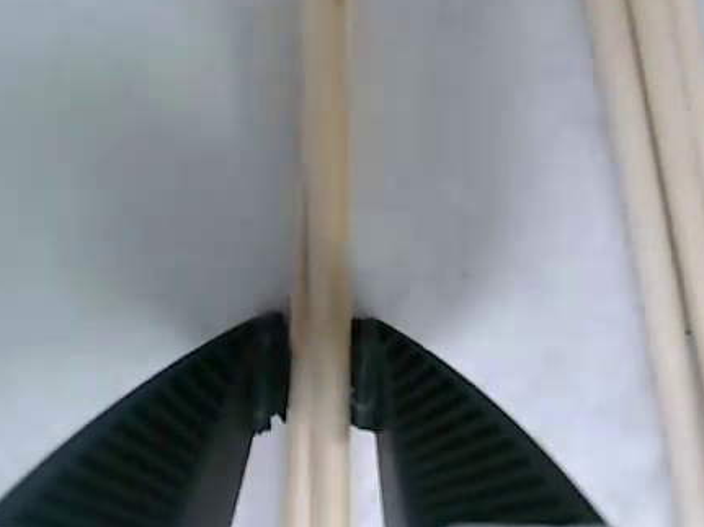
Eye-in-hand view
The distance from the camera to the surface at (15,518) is 8.3 cm.
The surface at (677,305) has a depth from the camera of 14.3 cm.
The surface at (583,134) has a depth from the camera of 13.4 cm.
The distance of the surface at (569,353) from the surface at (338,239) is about 5.2 cm.
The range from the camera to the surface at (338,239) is 13.4 cm.
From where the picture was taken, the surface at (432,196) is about 13.5 cm away.
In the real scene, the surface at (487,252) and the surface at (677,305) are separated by 3.7 cm, point to point.
